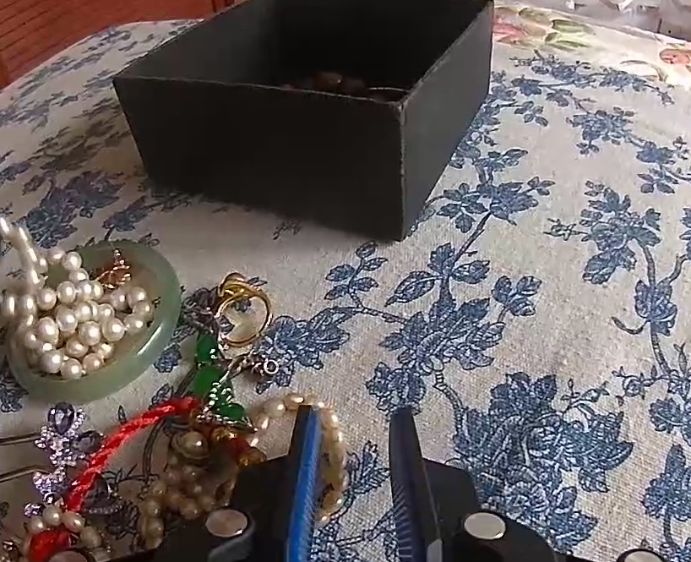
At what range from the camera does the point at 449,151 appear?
214 millimetres

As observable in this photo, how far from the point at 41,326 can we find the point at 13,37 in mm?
943

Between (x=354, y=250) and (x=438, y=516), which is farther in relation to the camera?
(x=354, y=250)

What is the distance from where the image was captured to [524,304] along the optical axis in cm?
16.5

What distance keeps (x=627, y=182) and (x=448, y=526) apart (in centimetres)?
18.8

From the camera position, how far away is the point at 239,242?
0.20 metres

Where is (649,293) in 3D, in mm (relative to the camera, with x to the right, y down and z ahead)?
(108, 4, 162)

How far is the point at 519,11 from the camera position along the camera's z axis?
3.729ft

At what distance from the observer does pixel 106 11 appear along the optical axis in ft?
3.11

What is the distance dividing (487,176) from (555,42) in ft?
3.33

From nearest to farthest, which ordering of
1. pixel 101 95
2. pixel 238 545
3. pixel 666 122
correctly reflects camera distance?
pixel 238 545 < pixel 666 122 < pixel 101 95

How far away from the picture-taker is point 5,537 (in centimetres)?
11.9

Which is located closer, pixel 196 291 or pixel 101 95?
pixel 196 291

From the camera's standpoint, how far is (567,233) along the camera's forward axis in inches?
7.33

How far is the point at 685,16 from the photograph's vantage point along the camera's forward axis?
1473 millimetres

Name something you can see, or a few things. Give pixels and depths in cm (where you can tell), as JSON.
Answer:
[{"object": "bright green pendant", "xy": [214, 373], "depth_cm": 15.2}, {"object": "pale green jade bangle", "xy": [155, 335]}, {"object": "twisted red cord bracelet", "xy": [122, 435]}]

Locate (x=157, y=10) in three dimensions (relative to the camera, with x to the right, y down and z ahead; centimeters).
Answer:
(-45.8, -66.0, 108.8)
